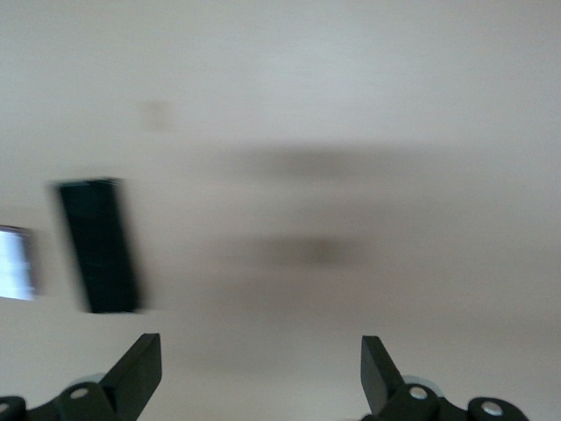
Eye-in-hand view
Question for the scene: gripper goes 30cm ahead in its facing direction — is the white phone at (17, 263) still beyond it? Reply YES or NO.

NO.

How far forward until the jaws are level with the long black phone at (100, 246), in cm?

Approx. 21cm.

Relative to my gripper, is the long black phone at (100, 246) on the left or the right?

Left.

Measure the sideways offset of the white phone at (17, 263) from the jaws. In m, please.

0.30m to the left.

